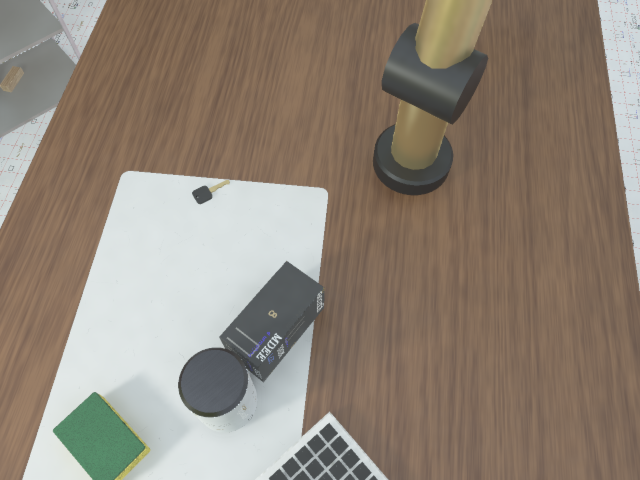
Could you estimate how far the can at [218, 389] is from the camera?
About 57.5 centimetres.

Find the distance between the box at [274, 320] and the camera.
About 65.0 centimetres.

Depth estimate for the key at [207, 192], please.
About 81.4 centimetres.

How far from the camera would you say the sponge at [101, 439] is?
About 62.9 centimetres.

